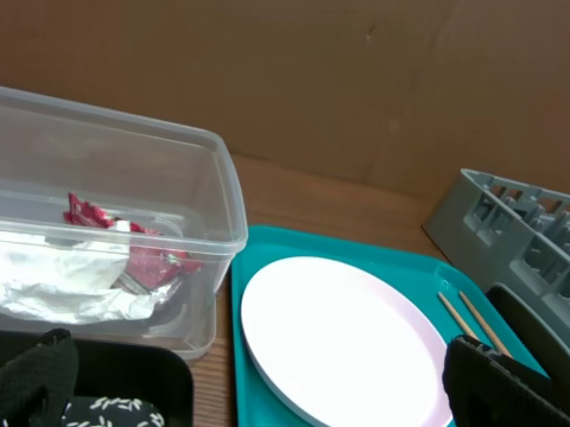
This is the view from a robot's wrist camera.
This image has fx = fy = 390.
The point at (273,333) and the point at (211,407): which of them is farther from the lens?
The point at (273,333) is further away.
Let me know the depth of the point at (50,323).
Estimated at 24.0 cm.
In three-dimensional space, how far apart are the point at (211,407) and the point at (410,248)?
About 37.2 cm apart.
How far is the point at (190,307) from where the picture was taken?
Roughly 28.7 cm.
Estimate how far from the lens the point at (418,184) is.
It's 70.0 cm away.
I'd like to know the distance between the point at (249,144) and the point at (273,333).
36.3 cm or so.
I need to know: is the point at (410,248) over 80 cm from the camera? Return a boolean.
False
